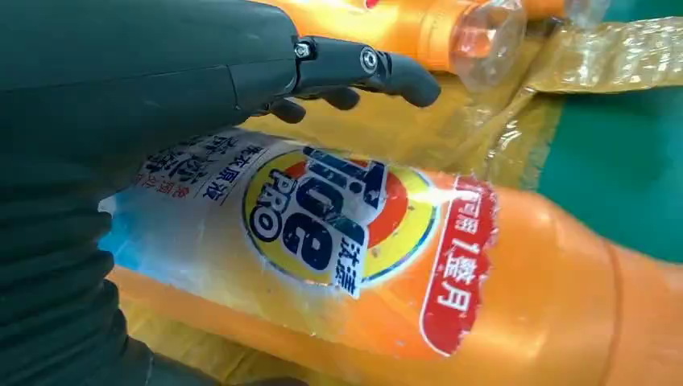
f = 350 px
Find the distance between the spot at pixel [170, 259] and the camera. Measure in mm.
126 millimeters.

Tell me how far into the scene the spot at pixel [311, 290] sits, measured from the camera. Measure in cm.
11.4 centimeters.

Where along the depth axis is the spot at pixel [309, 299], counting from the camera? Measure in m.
0.114 meters.

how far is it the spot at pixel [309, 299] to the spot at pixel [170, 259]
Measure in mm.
55 millimeters.

